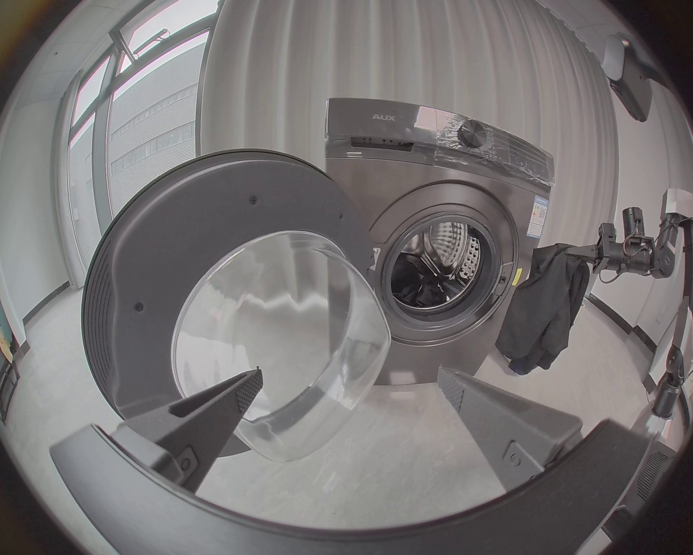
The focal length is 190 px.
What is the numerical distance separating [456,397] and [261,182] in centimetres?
20.8

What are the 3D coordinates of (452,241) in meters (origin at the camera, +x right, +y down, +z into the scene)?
(0.429, -0.144, 0.687)

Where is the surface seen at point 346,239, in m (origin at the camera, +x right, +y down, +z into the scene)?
(0.001, -0.055, 0.274)

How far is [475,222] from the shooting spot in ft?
1.198

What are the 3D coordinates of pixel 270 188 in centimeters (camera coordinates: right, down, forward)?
(-6.9, -8.2, 15.6)

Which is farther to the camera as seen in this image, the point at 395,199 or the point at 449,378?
the point at 395,199

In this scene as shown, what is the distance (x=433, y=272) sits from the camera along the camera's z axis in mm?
744

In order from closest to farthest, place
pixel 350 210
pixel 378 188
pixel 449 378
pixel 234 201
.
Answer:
pixel 449 378 < pixel 234 201 < pixel 350 210 < pixel 378 188

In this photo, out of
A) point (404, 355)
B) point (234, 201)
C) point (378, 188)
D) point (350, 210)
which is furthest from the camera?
point (404, 355)

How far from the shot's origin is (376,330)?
0.895ft

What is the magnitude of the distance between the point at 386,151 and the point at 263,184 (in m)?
0.268

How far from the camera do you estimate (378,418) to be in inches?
18.54

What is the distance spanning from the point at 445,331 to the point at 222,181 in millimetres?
613

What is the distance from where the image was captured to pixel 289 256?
7.98 inches

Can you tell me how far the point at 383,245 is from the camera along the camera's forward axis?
407mm

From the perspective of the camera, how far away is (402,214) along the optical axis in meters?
0.376

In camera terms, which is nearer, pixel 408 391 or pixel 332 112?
pixel 332 112

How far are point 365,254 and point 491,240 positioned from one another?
12.92 inches

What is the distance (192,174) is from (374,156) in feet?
1.008

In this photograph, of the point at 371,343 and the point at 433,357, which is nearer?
the point at 371,343

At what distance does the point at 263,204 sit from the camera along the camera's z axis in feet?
0.513

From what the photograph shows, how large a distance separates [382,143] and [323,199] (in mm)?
200

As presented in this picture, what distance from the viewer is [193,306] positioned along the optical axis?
0.419ft
